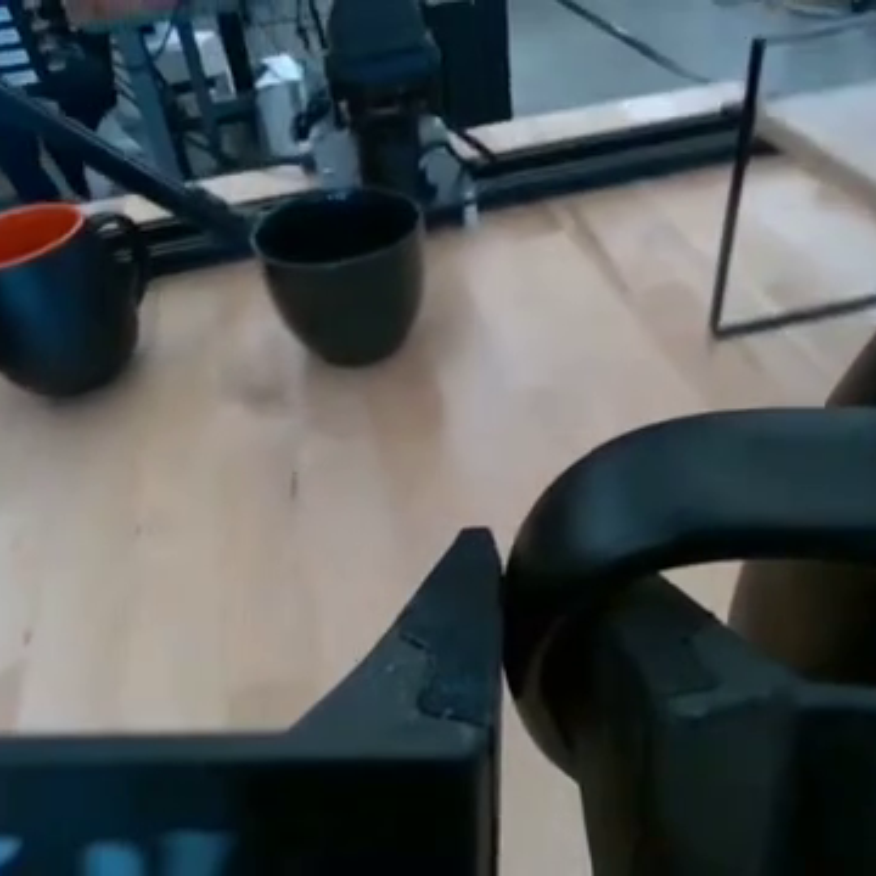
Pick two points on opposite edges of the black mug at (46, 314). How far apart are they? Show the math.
Actual span ≈ 12.5 cm
Edges: (46, 205), (46, 395)
Span in the image = 395 − 205 = 190 px
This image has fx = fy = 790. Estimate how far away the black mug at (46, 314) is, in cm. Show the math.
Distance from the camera = focal length × actual span ÷ span in the image = 790 × 12.5 ÷ 190 = 52.0 cm
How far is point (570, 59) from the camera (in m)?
3.053
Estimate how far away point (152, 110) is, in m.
2.009
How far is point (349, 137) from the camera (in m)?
0.651
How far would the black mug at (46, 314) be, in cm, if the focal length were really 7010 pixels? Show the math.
Distance from the camera = focal length × actual span ÷ span in the image = 7010 × 12.5 ÷ 190 = 461.2 cm
